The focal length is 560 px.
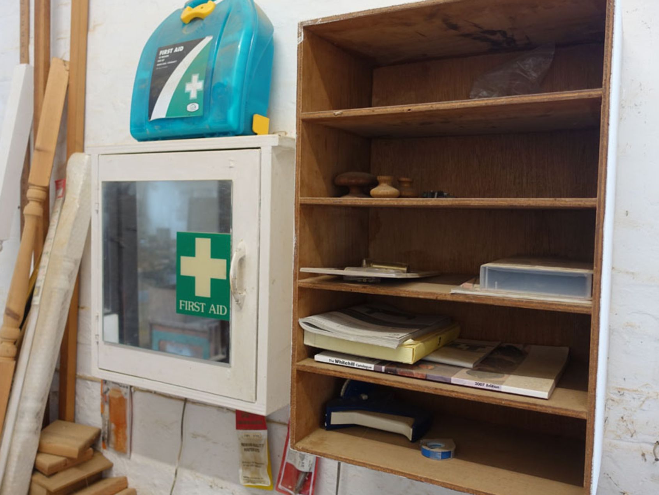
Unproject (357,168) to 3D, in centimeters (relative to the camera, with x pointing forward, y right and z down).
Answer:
(140, 7, -20)

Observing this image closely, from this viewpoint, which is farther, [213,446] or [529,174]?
[213,446]

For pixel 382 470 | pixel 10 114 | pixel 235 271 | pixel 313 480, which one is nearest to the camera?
pixel 382 470

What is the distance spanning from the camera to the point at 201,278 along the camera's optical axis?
4.56 feet

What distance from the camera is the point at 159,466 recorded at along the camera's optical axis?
1835 millimetres

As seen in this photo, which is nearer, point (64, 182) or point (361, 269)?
point (361, 269)

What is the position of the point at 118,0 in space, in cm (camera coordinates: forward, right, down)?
(187, -71, -83)

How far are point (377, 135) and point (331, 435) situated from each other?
71 centimetres

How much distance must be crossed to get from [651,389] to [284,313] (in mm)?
817

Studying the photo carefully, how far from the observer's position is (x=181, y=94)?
4.58 ft

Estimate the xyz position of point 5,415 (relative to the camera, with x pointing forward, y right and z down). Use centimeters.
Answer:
(176, -103, 53)

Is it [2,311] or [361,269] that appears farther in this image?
[2,311]

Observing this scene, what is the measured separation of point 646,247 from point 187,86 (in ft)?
3.65

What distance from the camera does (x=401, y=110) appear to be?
1.07 meters

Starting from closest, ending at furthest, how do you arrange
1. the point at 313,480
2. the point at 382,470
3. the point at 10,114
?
1. the point at 382,470
2. the point at 313,480
3. the point at 10,114

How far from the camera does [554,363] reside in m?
1.14

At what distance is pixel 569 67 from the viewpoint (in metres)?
1.21

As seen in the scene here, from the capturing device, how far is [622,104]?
3.89 feet

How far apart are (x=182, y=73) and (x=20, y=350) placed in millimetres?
1117

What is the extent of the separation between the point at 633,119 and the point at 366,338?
0.72m

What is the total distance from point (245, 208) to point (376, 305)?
400 millimetres

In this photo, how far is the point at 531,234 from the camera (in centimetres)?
126

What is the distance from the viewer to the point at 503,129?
1225mm
